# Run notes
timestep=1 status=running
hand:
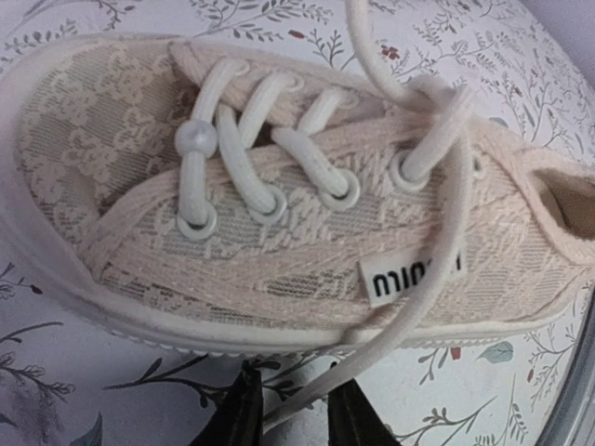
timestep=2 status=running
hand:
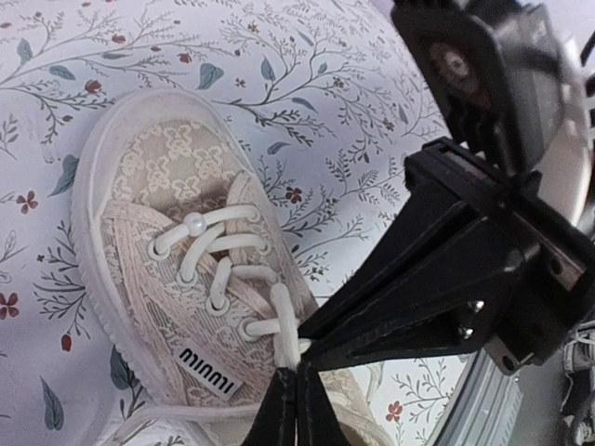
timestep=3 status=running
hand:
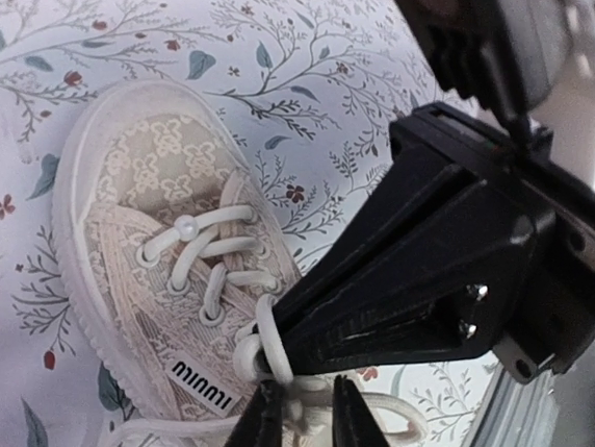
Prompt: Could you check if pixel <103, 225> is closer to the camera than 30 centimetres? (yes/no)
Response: yes

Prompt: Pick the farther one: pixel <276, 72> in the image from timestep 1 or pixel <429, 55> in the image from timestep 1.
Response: pixel <429, 55> in the image from timestep 1

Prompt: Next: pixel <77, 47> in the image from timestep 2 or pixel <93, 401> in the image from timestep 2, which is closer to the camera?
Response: pixel <93, 401> in the image from timestep 2

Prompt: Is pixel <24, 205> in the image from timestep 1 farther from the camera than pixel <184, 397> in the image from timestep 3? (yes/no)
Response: no

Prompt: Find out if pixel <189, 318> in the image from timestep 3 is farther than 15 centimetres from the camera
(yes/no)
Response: no

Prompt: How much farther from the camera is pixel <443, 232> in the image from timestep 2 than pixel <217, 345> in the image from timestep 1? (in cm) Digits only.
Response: 3.3

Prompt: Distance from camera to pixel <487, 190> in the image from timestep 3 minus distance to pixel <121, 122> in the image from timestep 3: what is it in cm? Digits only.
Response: -4.3

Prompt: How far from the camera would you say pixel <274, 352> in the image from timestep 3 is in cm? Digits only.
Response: 9.1

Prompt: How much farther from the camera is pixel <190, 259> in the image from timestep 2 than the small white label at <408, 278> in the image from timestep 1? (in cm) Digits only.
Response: 5.0

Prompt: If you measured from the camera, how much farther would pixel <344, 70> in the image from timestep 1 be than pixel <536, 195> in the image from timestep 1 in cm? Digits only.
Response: 9.5

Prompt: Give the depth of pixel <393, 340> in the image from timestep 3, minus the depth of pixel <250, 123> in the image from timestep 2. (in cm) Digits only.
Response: -11.8

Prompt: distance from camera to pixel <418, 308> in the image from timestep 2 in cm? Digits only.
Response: 9.1

